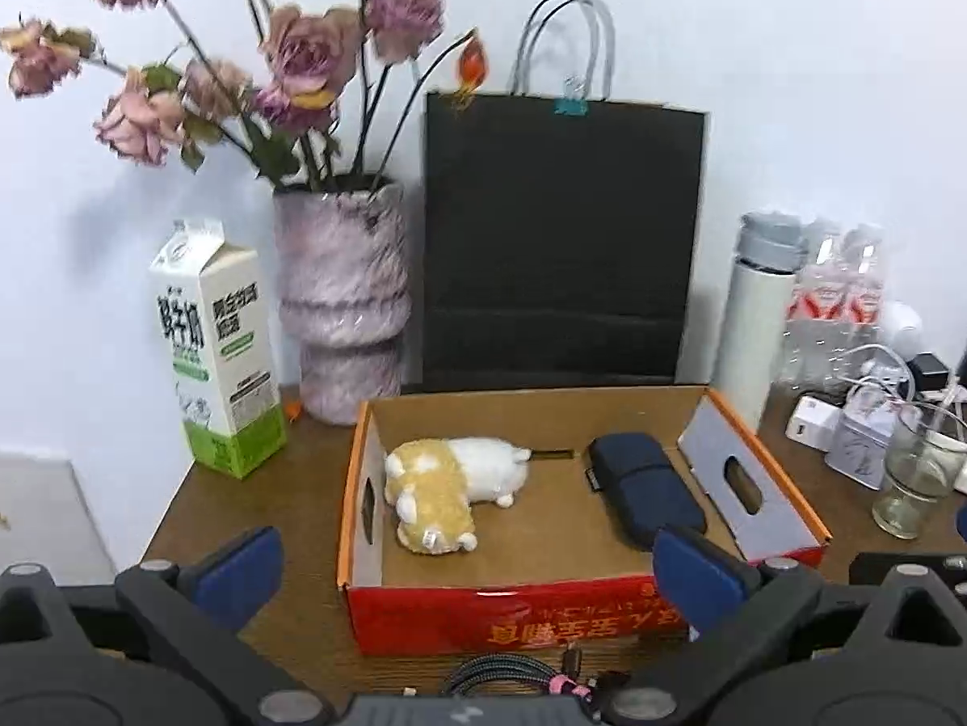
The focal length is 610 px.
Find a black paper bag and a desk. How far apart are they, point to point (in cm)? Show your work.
Black paper bag: pixel (561, 243), depth ≈ 54.1 cm
Desk: pixel (308, 616), depth ≈ 39.8 cm
Offset in the image plane ≈ 35.6 cm
Depth offset = 54.1 − 39.8 = 14.3 cm
Total distance = √(offset in the image plane² + depth offset²) = √(35.6² + 14.3²) = 38.4 cm
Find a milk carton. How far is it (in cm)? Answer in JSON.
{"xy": [218, 348], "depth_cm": 47.4}
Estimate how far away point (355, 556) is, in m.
0.373
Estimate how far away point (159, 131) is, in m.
0.375
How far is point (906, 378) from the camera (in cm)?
67.0
